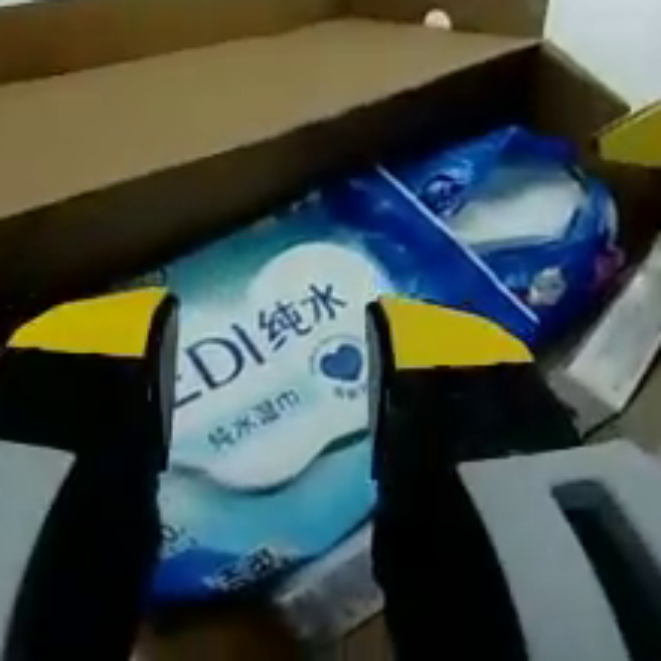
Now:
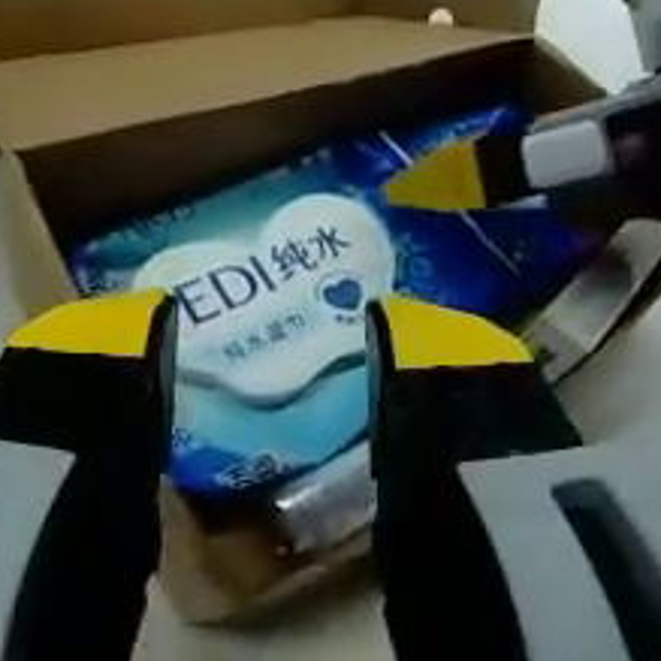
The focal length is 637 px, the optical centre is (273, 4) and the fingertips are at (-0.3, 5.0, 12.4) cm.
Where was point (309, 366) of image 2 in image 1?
[306, 448]
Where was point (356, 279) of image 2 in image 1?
[356, 344]
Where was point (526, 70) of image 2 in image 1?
[535, 82]
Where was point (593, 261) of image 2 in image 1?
[617, 301]
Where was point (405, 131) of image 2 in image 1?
[407, 162]
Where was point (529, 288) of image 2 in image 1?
[546, 335]
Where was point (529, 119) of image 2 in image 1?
[547, 136]
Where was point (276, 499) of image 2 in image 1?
[273, 596]
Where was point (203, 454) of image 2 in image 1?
[190, 555]
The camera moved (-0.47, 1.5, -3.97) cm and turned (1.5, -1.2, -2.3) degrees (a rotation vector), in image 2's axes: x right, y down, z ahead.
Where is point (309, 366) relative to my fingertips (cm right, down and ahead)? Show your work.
Same point in image 1: (306, 448)
Lens distortion: too large to triangulate
Depth by eye ≈ 20.0 cm
Right of the camera ≈ 1.3 cm
Down from the camera ≈ 12.8 cm
From the fingertips = (right, down, depth) − fingertips = (1.3, 12.8, 20.0) − (-0.3, 5.0, 12.4) = (1.6, 7.8, 7.6) cm
Between the fingers? no
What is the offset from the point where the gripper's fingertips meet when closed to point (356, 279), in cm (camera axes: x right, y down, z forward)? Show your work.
Same point in image 1: (356, 344)
Lens distortion: too large to triangulate
Depth by eye ≈ 23.2 cm
Right of the camera ≈ 3.2 cm
Down from the camera ≈ 10.8 cm
From the fingertips = (right, down, depth) − fingertips = (3.2, 10.8, 23.2) − (-0.3, 5.0, 12.4) = (3.5, 5.8, 10.8) cm
Between the fingers? no
